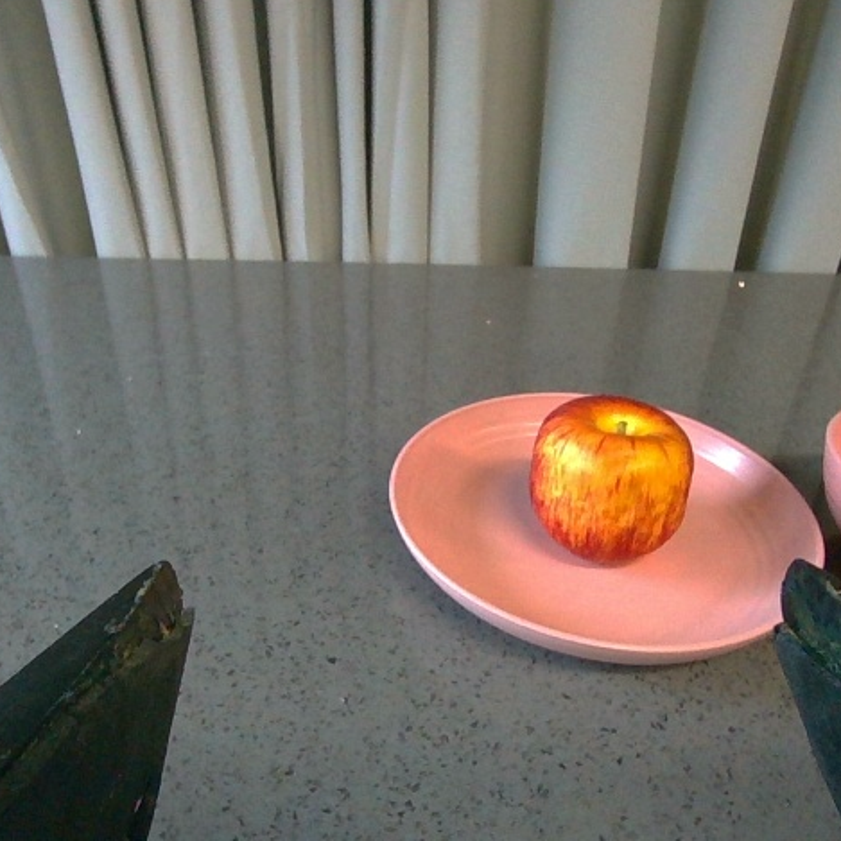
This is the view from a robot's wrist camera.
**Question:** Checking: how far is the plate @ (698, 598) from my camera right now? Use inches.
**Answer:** Approximately 12.1 inches.

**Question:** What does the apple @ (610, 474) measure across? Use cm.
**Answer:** About 6.6 centimetres.

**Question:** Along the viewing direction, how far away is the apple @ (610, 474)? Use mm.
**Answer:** Close to 290 millimetres.

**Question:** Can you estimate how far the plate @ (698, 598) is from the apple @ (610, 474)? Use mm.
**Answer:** It comes to 71 millimetres.

